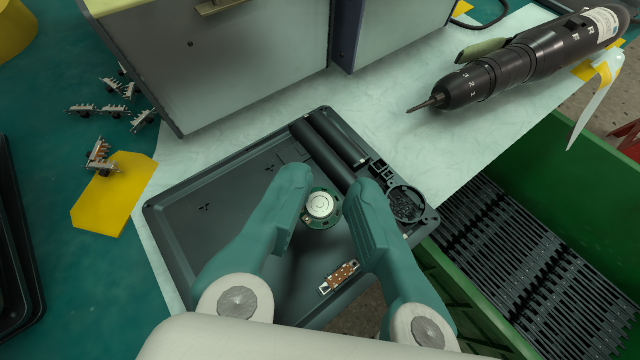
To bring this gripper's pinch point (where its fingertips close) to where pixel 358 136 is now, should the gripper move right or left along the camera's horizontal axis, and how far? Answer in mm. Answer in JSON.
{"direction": "right", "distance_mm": 24}

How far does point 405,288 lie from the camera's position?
7.9 centimetres

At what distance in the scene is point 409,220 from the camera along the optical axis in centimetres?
15.4

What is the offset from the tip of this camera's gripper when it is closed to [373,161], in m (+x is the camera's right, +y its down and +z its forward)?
(0.031, -0.017, 0.041)

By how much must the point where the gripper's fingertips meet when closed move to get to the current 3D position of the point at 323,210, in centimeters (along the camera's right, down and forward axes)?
(-0.2, 1.0, -0.4)

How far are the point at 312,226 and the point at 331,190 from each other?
0.84 inches

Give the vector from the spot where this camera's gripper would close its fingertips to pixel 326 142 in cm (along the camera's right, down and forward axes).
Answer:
(0.1, -3.1, 5.2)

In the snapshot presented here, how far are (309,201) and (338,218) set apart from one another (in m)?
0.016

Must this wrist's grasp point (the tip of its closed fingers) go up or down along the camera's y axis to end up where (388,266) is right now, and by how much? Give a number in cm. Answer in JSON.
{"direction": "down", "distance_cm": 2.6}

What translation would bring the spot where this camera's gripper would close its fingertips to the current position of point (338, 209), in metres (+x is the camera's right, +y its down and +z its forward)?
(0.005, 0.010, -0.001)

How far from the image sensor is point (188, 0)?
0.119 m

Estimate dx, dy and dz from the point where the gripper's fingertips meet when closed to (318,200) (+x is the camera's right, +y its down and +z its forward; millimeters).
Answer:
(-5, 5, -1)

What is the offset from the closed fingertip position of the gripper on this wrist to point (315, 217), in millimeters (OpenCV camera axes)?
(-6, 13, -5)

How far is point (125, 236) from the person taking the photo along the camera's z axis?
0.484 ft

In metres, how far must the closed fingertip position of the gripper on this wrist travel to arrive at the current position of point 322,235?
0.038

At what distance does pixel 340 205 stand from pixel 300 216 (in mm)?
21

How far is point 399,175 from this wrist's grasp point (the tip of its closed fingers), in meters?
0.067

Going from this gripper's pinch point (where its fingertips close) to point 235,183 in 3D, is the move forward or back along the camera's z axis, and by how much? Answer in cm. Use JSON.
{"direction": "forward", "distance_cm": 3.9}

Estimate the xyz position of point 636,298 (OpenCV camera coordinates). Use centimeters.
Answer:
(67.0, 25.1, 52.4)

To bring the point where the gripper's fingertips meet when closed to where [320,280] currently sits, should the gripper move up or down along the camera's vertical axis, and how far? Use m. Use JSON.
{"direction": "down", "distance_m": 0.051}
